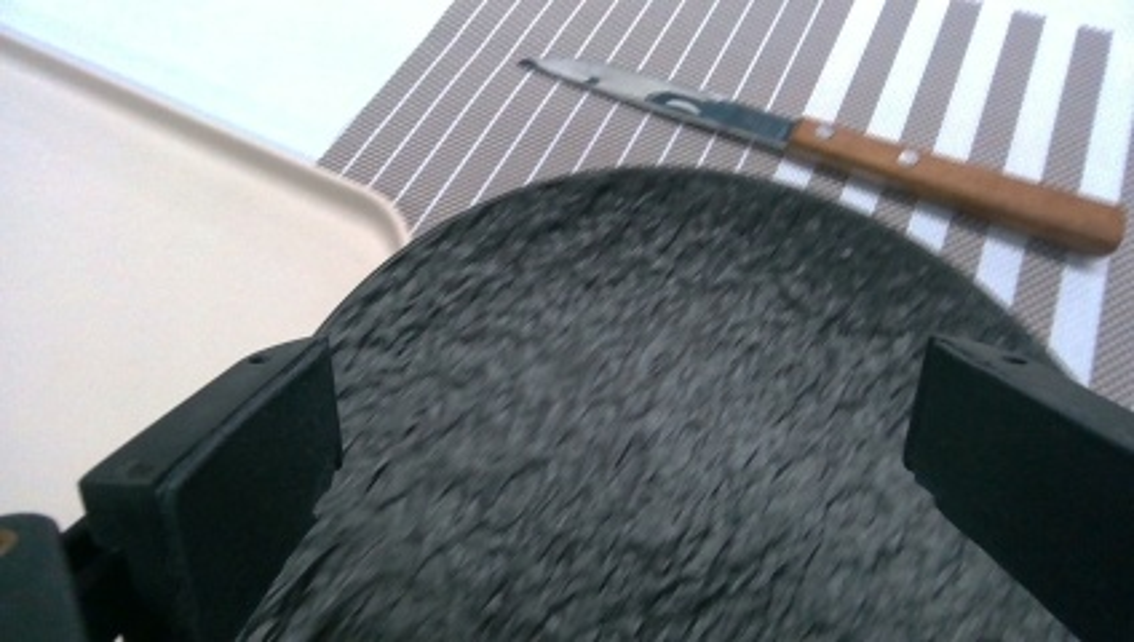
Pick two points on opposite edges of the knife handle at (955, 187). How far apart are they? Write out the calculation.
Physical size: about 1.3 cm
Endpoints: (951, 204), (963, 163)
Size in pixels = sqrt((963 - 951)^2 + (204 - 163)^2) = 43 px
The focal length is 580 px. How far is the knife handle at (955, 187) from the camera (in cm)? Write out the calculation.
Depth = focal length * physical size / size in pixels = 580 * 1.3 / 43 = 17.5 cm
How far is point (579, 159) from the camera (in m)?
0.21
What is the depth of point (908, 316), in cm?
15.4
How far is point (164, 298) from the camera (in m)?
0.19
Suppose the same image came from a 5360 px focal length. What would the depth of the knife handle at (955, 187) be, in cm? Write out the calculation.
Depth = focal length * physical size / size in pixels = 5360 * 1.3 / 43 = 162.0 cm
